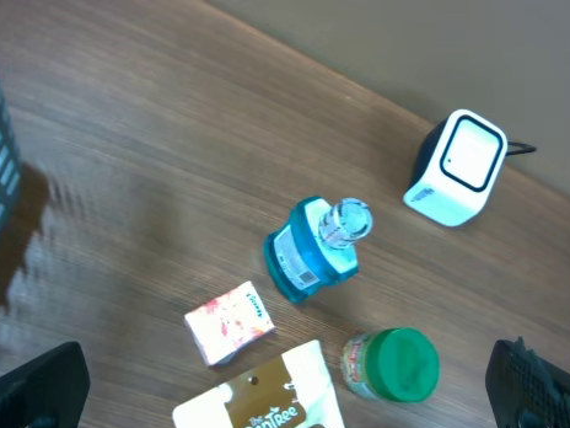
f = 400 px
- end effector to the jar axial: 19.9 cm
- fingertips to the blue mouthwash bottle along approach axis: 21.6 cm
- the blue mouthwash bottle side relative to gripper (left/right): right
